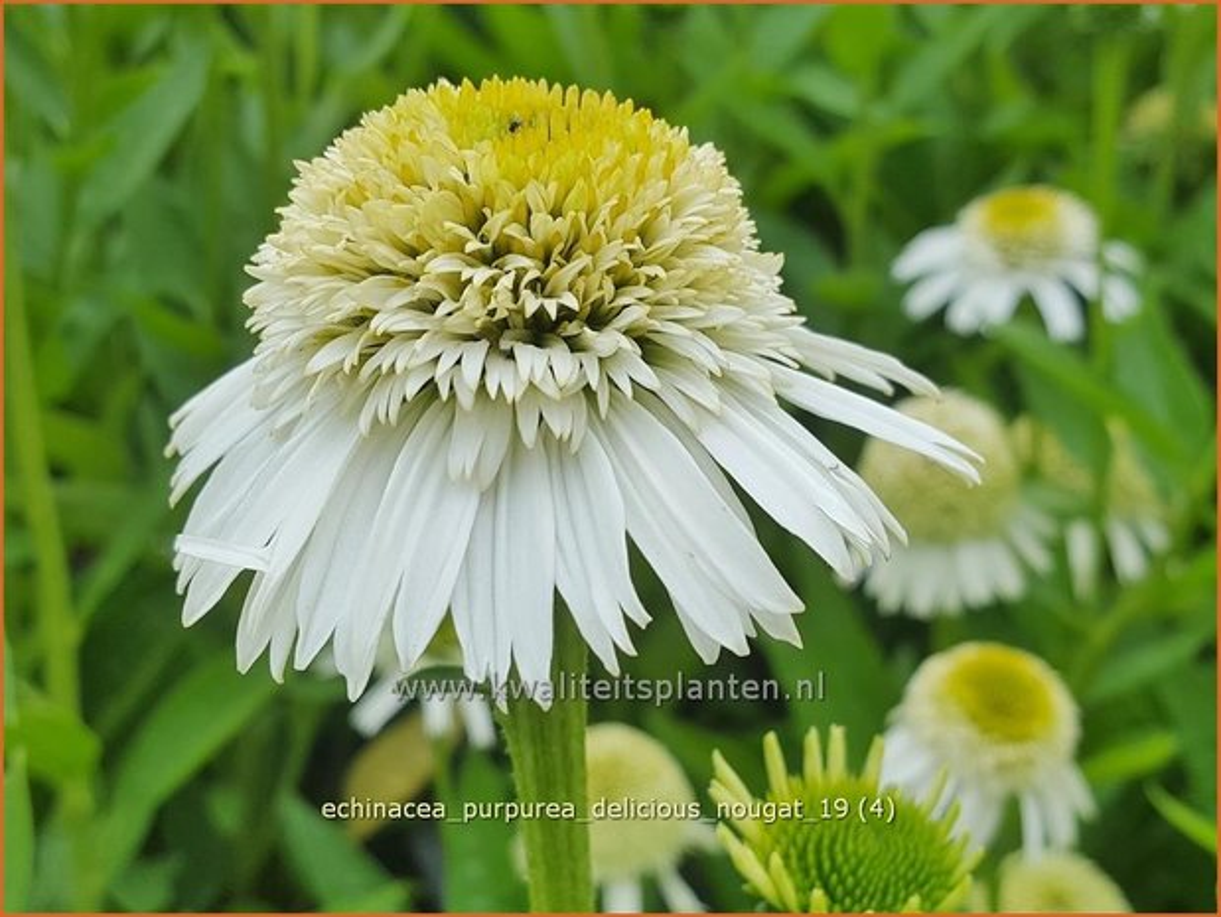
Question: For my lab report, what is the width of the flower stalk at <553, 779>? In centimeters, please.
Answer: 0.7cm

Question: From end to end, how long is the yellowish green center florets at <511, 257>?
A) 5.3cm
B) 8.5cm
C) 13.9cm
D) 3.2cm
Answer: A) 5.3cm

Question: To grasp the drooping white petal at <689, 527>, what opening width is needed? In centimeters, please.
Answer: 0.9cm

